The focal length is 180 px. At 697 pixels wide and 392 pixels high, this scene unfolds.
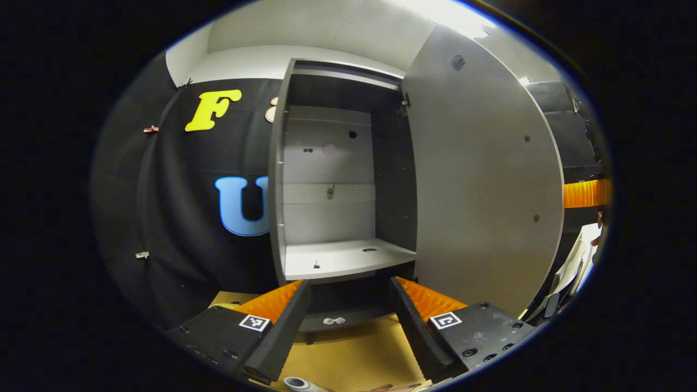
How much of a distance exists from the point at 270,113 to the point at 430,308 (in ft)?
3.218

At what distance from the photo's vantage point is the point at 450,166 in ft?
1.075

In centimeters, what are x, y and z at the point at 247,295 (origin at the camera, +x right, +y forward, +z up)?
(-48.2, 62.7, -53.9)

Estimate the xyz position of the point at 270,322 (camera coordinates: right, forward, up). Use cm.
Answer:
(-4.4, 7.1, -8.2)

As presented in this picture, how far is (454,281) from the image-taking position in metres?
0.299

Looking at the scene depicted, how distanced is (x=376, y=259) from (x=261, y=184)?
1.983ft

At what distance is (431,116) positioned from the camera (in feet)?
1.172

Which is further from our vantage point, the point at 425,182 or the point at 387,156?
the point at 387,156

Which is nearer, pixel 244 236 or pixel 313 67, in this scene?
pixel 313 67

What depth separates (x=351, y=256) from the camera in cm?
46.0

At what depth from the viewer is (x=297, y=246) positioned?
57.1 cm

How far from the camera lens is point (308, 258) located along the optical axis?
44.8 cm

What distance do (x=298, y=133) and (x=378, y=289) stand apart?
0.742 metres

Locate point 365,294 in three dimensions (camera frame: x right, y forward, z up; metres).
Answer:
(0.068, 0.537, -0.389)

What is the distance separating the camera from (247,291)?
0.658m

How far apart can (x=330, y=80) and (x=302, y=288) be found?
56.8cm

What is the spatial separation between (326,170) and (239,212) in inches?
17.70

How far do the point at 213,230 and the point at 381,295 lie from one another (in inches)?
30.38

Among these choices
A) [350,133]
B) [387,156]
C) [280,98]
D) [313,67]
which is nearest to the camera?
[280,98]

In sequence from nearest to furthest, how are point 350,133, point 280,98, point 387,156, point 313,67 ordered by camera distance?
point 280,98 < point 313,67 < point 387,156 < point 350,133

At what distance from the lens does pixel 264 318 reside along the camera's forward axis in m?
0.073

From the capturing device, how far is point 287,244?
59.1 cm
